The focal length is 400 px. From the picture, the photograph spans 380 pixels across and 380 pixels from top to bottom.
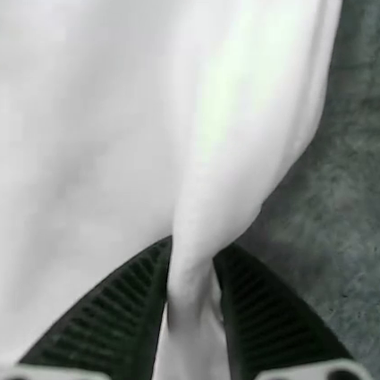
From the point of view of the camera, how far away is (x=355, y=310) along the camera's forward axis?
0.14 meters

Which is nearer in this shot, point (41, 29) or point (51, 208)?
point (41, 29)

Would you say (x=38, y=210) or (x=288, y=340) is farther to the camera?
(x=38, y=210)

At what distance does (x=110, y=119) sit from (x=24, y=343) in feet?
0.31

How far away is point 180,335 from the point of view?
0.13m

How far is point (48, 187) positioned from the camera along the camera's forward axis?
129mm

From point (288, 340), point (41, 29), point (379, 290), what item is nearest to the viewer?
point (288, 340)

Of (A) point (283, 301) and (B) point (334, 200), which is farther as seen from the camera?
(B) point (334, 200)

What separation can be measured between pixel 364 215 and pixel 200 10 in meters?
0.07

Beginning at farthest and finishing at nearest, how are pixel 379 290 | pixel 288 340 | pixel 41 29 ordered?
pixel 379 290, pixel 41 29, pixel 288 340

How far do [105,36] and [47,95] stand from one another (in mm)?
24

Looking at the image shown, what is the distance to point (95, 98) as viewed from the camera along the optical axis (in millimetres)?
115

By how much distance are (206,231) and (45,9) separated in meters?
0.07

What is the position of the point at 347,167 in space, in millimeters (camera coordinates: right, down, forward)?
(45, -6, 115)

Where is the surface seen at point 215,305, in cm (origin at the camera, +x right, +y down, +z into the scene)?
(0.8, 3.7, 13.0)

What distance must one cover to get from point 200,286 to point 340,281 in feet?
0.16

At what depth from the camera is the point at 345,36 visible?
100mm

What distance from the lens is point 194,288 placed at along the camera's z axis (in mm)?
123

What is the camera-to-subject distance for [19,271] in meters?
0.14

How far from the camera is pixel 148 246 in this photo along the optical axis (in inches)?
5.21

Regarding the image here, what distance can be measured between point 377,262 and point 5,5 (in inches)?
5.12

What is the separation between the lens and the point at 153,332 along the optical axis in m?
0.10

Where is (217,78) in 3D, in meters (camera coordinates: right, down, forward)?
(0.007, -0.028, 0.103)
